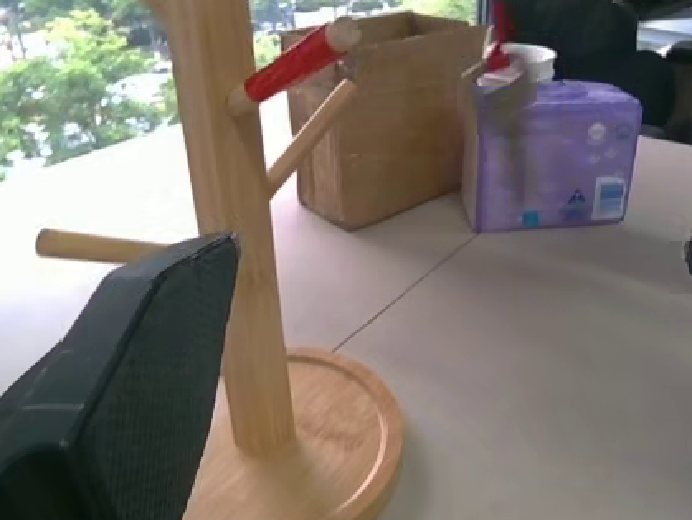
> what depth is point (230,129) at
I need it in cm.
21.8
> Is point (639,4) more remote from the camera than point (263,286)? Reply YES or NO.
NO
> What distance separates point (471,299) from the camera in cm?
42.0
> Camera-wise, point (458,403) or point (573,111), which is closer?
point (458,403)
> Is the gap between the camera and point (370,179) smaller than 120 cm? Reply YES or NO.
YES
